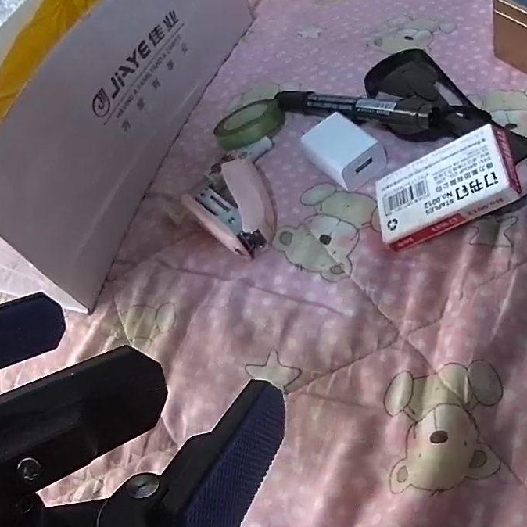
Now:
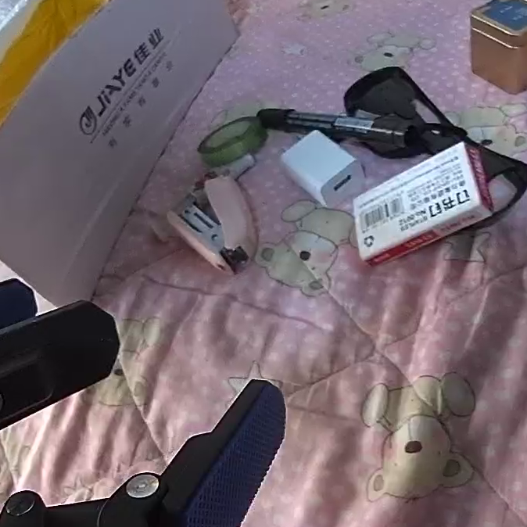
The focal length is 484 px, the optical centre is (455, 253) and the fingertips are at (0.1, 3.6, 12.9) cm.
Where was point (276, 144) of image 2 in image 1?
[294, 126]
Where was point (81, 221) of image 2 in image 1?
[93, 206]
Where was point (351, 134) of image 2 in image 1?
[373, 116]
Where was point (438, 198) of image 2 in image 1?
[464, 181]
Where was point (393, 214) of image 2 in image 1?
[418, 197]
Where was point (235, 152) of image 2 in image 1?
[252, 134]
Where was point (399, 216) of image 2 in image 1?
[425, 198]
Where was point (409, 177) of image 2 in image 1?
[434, 160]
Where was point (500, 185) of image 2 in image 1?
out of view
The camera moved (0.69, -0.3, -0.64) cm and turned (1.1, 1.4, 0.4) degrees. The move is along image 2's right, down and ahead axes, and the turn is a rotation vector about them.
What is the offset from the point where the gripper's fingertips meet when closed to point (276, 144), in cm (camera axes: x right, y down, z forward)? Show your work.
Match in image 1: (294, 126)
Lens distortion: too large to triangulate
Depth ≈ 30.8 cm
Right of the camera ≈ -12.2 cm
Down from the camera ≈ -7.4 cm
Offset = (right, down, depth) - fingertips = (-12.2, -7.4, 30.8) - (0.1, 3.6, 12.9) = (-12.3, -11.0, 17.9) cm
Between the fingers? no
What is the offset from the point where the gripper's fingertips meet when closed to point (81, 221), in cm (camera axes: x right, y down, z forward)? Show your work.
Match in image 1: (93, 206)
Lens distortion: too large to triangulate
Depth ≈ 23.7 cm
Right of the camera ≈ -23.5 cm
Down from the camera ≈ -2.0 cm
Offset = (right, down, depth) - fingertips = (-23.5, -2.0, 23.7) - (0.1, 3.6, 12.9) = (-23.6, -5.6, 10.8) cm
Between the fingers? no
